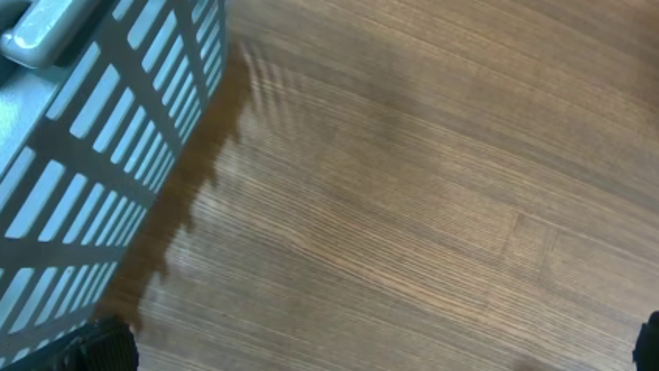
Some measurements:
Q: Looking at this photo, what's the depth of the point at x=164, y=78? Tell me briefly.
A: It's roughly 24.0 cm from the lens.
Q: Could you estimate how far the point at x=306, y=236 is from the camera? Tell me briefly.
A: 38.9 cm.
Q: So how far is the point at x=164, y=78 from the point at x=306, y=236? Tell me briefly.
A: I get 18.3 cm.
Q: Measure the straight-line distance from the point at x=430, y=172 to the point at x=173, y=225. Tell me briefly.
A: Roughly 19.9 cm.
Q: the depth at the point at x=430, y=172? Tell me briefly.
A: The point at x=430, y=172 sits about 40.4 cm away.
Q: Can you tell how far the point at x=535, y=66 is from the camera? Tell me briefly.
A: It's about 42.7 cm away.
